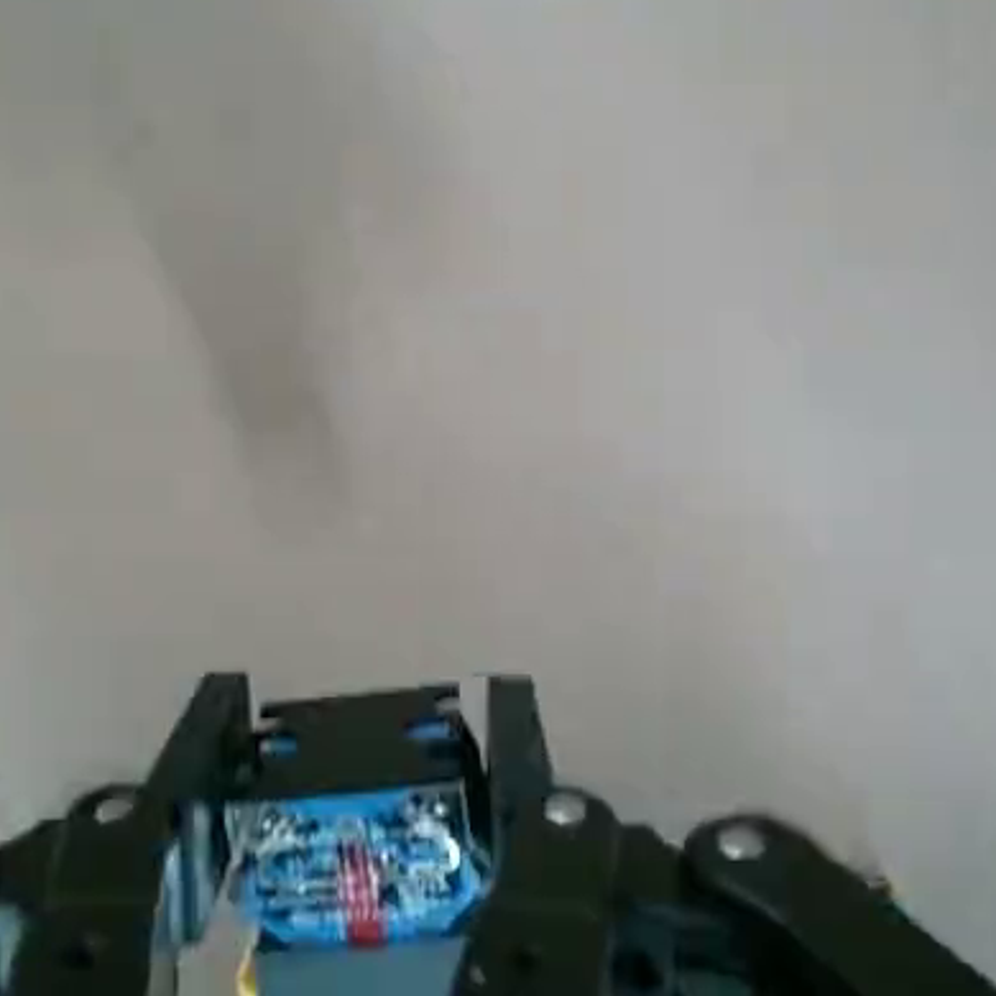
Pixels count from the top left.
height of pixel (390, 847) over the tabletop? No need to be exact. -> 7 inches.
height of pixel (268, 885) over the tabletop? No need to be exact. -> 7 inches.
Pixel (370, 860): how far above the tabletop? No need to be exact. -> 7 inches.
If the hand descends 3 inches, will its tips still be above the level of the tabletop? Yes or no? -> Yes.
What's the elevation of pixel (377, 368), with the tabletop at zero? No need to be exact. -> 0 inches.
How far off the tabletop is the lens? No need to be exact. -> 12 inches.
